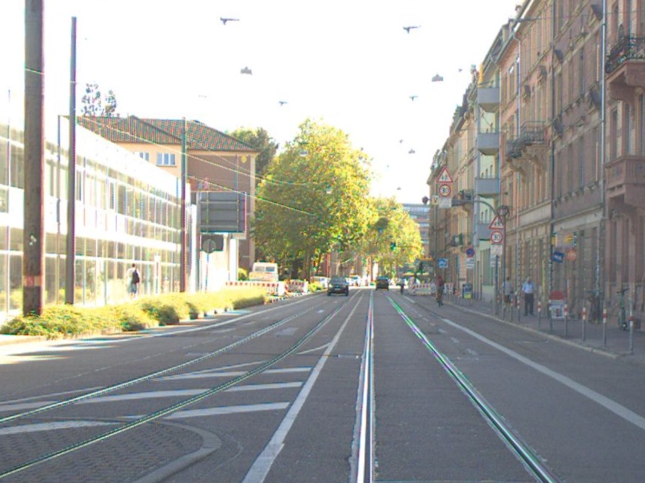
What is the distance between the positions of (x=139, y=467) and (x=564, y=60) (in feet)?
154

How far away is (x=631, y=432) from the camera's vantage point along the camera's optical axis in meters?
13.0

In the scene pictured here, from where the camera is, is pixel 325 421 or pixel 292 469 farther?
pixel 325 421

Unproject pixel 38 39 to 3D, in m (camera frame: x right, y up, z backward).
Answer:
(-7.09, 4.81, -33.21)

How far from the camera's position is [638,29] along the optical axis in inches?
1557

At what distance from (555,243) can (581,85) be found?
28.8 ft

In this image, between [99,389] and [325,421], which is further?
[99,389]

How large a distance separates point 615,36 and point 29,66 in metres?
20.4

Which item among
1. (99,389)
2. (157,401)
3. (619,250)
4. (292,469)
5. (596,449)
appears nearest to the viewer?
(292,469)

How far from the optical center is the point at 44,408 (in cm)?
1447

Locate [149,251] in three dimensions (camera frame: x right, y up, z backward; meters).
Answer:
(-9.00, -0.51, -68.76)

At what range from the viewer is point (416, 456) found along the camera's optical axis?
10864 mm

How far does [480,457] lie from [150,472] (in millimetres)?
2984

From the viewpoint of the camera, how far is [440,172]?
57.8 m

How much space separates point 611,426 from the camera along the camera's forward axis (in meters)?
13.3

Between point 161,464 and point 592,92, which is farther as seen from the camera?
point 592,92

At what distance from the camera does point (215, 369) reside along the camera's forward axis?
790 inches

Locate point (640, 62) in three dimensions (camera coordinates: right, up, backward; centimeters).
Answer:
(920, 496, -3689)

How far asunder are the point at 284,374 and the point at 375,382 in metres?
1.58

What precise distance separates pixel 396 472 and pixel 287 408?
4.67m

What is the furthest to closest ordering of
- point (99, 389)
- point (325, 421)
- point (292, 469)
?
point (99, 389), point (325, 421), point (292, 469)

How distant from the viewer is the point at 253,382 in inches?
703

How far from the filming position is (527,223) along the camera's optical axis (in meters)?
66.5
